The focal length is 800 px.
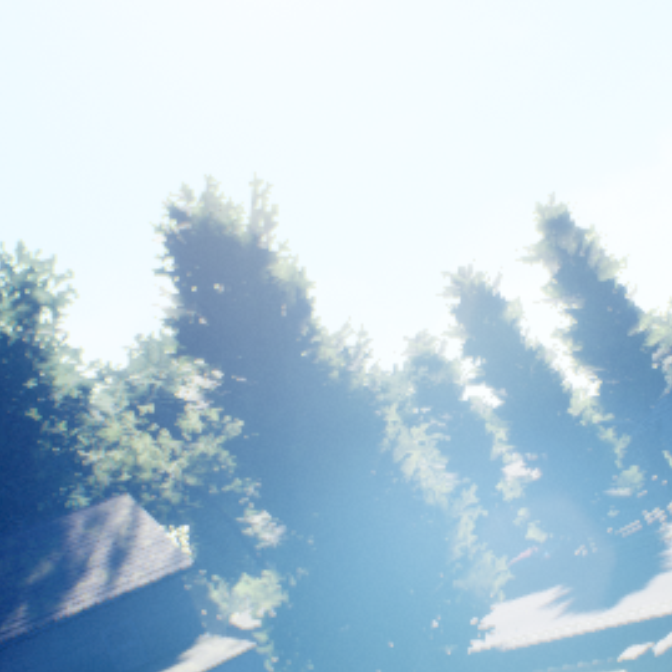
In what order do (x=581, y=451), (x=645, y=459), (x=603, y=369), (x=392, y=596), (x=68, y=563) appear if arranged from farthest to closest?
(x=603, y=369) > (x=645, y=459) > (x=581, y=451) > (x=68, y=563) > (x=392, y=596)

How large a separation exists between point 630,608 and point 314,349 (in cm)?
1148

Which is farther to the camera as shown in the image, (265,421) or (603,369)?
(603,369)

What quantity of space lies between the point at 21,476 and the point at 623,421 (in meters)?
40.2

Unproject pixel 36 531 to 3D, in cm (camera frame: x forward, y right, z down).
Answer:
(3278, -1131, 778)

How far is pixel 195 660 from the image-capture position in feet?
81.5

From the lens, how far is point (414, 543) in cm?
2034

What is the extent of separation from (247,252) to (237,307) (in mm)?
1972

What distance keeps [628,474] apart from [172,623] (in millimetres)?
21701

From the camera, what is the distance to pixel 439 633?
1996 cm

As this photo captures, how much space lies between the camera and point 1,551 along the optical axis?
31.6 m

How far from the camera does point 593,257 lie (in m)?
64.9

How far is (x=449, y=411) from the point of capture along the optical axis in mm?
68891

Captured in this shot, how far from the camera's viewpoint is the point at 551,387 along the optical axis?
38.2m

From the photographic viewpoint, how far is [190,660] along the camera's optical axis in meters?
25.1

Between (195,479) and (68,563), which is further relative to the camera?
(195,479)

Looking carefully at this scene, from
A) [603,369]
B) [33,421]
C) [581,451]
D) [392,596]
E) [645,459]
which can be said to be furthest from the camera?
[603,369]

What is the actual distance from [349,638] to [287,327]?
29.5 feet

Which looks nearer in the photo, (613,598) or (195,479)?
(613,598)

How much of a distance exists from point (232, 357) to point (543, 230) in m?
48.2

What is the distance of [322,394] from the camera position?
20.5m

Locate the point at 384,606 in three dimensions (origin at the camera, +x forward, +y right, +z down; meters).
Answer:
(19.20, 1.24, 6.72)

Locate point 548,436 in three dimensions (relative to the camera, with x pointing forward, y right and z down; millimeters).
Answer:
(37733, 10534, 5052)
